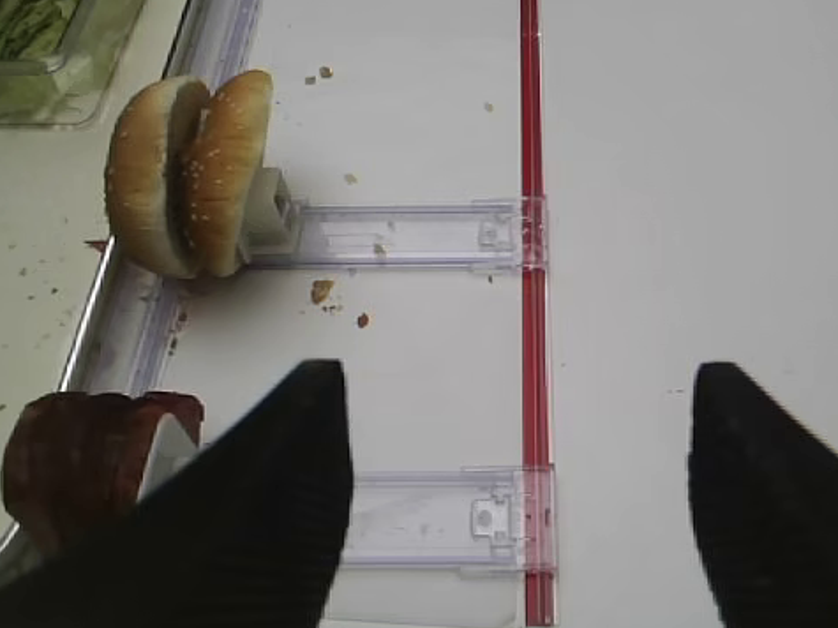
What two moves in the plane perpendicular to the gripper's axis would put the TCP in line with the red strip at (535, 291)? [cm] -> Right: 0.8 cm, down: 10.6 cm.
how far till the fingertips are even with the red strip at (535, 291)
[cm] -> 23.5 cm.
